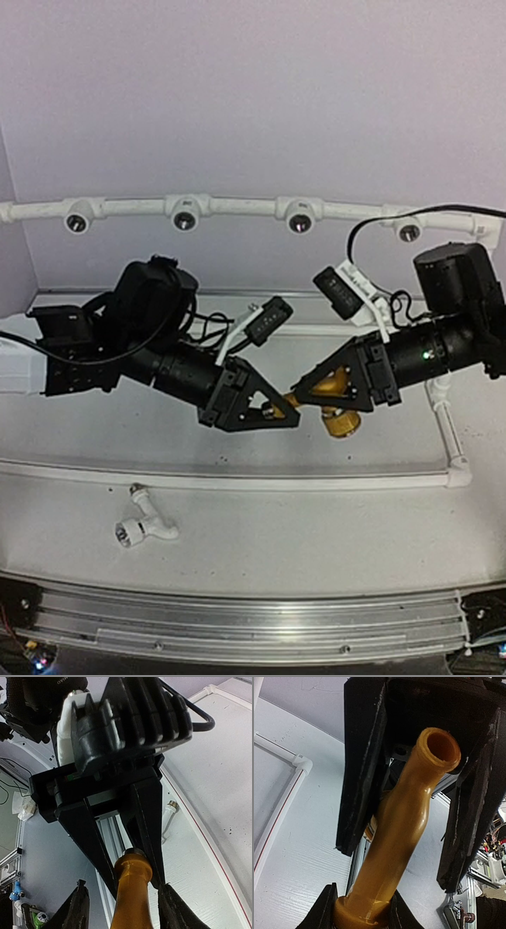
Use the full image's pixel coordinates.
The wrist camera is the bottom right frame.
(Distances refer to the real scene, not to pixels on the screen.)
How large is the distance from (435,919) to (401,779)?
0.54 metres

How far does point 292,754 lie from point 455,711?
0.41 m

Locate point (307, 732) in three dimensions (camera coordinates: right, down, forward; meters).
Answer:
(-0.227, -0.223, 0.503)

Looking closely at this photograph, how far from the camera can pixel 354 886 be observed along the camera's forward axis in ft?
0.24

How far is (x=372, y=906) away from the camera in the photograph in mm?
66

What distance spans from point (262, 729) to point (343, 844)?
19.71 inches

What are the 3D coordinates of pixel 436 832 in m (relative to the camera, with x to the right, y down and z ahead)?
(0.221, 0.112, 0.665)

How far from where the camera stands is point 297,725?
1.618ft

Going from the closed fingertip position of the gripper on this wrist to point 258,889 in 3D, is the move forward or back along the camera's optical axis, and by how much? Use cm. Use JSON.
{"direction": "forward", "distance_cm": 14.0}

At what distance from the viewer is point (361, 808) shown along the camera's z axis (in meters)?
0.07

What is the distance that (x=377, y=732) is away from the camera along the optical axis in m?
0.07

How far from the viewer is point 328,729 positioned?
570mm

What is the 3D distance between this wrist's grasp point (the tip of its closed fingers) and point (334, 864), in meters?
0.29

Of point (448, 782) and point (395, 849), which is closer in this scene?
point (395, 849)

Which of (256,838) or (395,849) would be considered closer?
(395,849)

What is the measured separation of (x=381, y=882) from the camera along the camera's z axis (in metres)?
0.07

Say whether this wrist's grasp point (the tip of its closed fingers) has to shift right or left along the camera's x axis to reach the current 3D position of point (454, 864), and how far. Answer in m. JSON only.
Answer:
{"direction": "right", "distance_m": 0.039}

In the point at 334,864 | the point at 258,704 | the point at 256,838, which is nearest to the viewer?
the point at 256,838

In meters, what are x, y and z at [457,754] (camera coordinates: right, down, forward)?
(0.033, -0.020, 0.069)

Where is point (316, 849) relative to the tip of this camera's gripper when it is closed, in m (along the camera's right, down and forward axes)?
(-0.121, 0.049, 0.254)

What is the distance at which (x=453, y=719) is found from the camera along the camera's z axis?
7.7cm

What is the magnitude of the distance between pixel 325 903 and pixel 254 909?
10.48 inches

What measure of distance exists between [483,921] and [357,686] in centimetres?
101.1

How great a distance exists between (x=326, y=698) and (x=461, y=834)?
587 millimetres

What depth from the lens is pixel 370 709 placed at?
66 mm

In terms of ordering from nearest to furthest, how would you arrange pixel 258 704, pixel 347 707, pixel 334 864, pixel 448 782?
pixel 347 707
pixel 334 864
pixel 258 704
pixel 448 782
